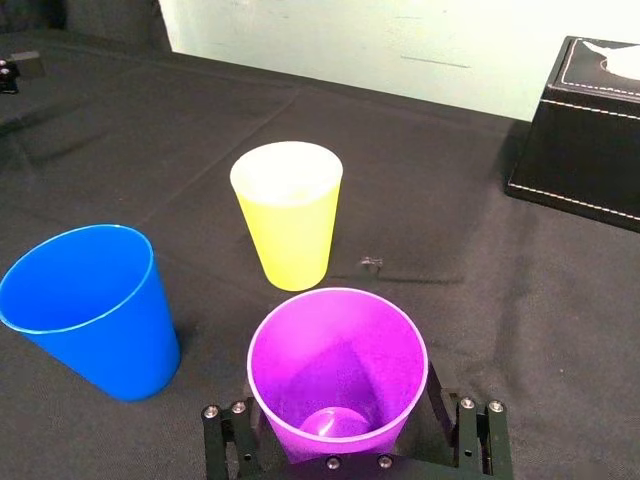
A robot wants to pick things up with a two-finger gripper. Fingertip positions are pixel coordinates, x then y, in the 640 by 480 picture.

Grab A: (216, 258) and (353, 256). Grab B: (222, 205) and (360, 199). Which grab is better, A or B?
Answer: B

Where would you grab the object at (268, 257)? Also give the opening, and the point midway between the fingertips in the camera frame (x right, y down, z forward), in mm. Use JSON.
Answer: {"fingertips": [[222, 218], [358, 205]], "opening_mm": 84, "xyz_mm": [-20, -21, 243]}

